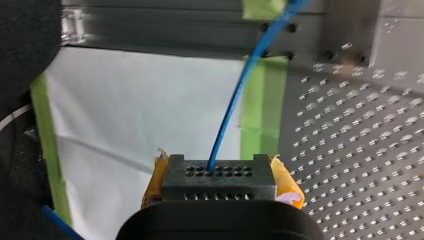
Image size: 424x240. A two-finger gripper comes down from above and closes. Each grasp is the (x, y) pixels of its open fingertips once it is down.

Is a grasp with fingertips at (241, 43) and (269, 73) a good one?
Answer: Yes

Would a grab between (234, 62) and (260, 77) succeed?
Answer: Yes

